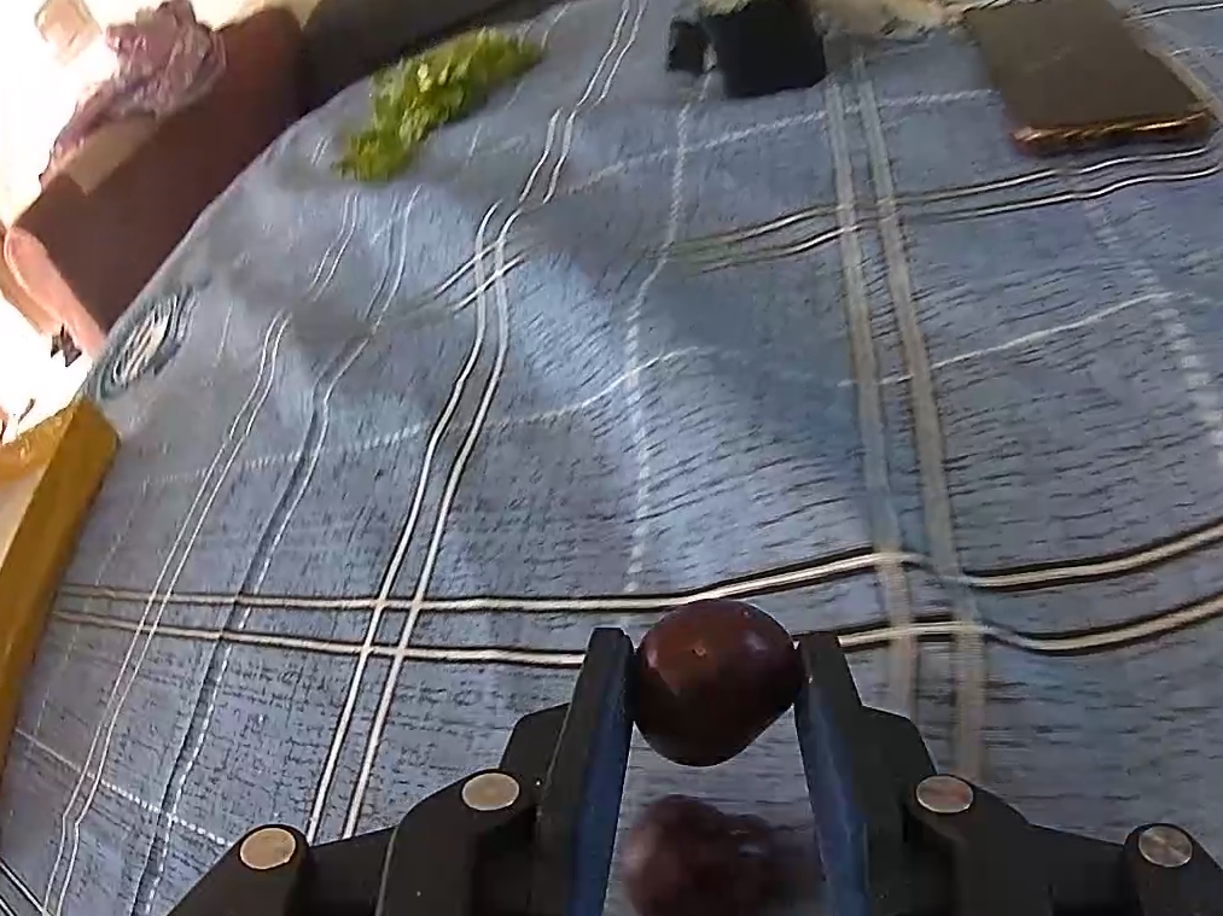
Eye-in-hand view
the dark purple plum, width
Answer: ~2.8 centimeters
What depth would a depth sensor at the camera report for the black cup?
Answer: ~31.2 centimeters
how far is the dark purple plum at (718, 695) from the blue plaid cloth at (839, 375) in real life
Answer: ~11.7 centimeters
Which sits further from the lens, the dark purple plum or the phone?
Answer: The phone
